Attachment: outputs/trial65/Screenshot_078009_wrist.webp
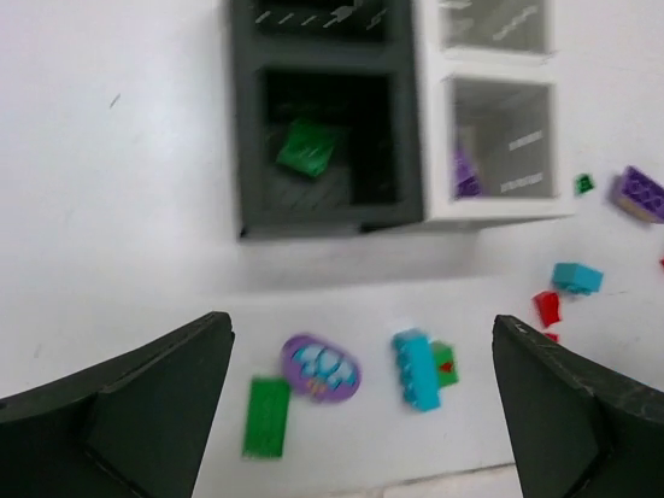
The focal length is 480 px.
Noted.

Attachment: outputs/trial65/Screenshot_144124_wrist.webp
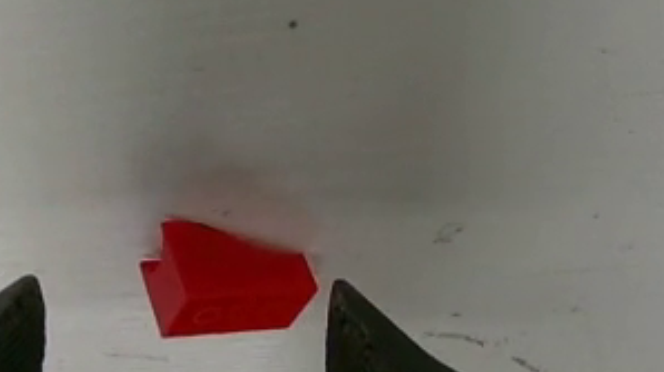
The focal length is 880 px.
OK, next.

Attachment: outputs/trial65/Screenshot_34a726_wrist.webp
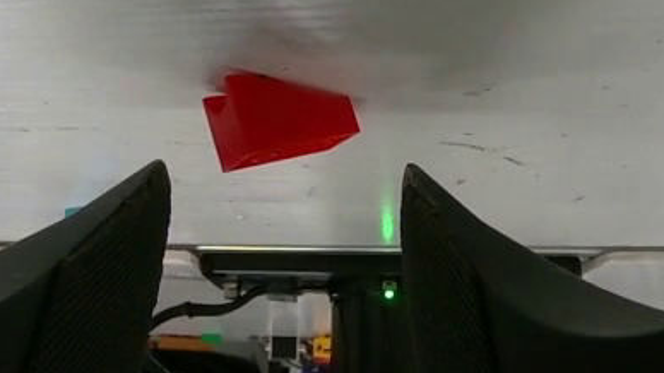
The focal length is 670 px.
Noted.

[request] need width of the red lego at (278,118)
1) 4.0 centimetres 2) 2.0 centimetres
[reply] 2) 2.0 centimetres
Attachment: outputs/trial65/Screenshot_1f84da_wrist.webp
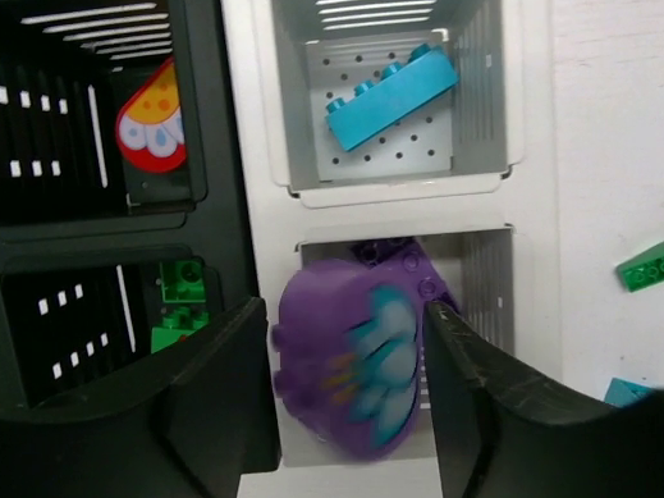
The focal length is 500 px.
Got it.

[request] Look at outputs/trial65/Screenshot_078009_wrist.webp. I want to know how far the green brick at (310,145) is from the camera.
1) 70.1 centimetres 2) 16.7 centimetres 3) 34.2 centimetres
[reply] 3) 34.2 centimetres
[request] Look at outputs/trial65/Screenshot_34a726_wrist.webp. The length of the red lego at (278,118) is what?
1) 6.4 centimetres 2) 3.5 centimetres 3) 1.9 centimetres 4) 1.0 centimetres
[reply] 2) 3.5 centimetres
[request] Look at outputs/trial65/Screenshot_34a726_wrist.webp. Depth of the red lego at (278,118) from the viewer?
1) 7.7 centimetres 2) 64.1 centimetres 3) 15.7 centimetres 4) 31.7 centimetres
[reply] 3) 15.7 centimetres
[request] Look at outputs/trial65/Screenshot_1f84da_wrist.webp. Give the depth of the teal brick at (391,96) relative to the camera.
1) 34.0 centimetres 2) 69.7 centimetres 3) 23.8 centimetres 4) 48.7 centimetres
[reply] 3) 23.8 centimetres
